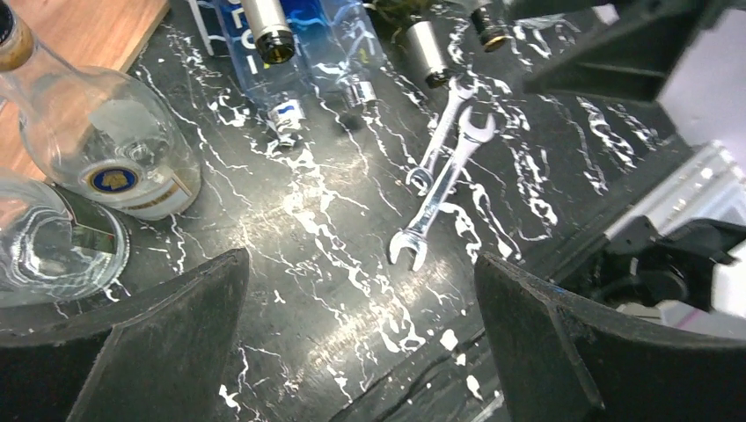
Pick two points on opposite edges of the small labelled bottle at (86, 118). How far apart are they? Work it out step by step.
True span ≈ 7.9 cm
Edge pixels: (51, 179), (114, 71)
Span in pixels = √((114 - 51)² + (179 - 71)²) = 125 px
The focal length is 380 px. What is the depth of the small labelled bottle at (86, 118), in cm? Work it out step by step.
Distance from the camera = focal length × true span / span in pixels = 380 × 7.9 / 125 = 24.0 cm
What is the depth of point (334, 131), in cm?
43.6
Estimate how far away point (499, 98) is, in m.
0.493
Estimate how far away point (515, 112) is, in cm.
49.5
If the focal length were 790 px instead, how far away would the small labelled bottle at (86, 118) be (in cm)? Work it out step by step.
Distance from the camera = focal length × true span / span in pixels = 790 × 7.9 / 125 = 49.9 cm
